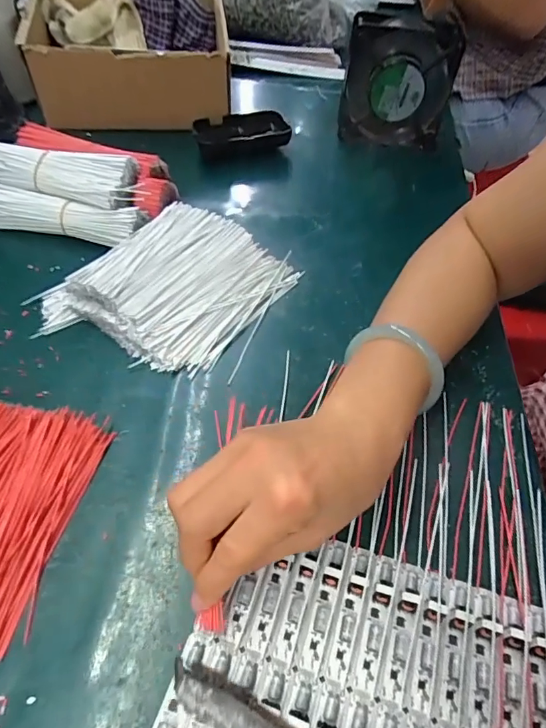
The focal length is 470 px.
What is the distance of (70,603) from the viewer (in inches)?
9.93

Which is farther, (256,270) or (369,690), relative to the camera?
(256,270)

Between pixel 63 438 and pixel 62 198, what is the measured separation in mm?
249

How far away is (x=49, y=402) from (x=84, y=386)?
26mm

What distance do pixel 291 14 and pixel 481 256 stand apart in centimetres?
56.4

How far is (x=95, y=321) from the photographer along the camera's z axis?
0.385 metres

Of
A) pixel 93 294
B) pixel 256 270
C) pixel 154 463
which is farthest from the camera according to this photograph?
pixel 256 270

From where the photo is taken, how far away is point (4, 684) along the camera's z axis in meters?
0.227

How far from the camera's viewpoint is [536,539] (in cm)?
28.8

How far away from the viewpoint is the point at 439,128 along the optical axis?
57.8 centimetres

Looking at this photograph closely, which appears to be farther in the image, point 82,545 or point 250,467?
point 82,545

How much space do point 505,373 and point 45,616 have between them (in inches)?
14.23

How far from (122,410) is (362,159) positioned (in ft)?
1.439

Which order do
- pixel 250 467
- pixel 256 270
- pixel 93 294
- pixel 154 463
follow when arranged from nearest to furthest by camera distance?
pixel 250 467 < pixel 154 463 < pixel 93 294 < pixel 256 270

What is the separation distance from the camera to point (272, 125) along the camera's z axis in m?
0.574

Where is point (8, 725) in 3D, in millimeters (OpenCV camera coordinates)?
(-129, 177, 216)

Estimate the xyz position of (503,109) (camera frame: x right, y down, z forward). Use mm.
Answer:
(440, -474, 929)

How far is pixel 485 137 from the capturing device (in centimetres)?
96.1

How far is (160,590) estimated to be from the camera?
0.260 metres

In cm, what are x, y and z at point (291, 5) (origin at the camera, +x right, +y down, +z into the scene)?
(2.6, -49.7, 70.6)

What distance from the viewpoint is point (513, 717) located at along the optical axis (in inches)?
8.90

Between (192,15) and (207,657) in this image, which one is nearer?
(207,657)

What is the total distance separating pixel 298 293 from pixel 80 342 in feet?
0.617
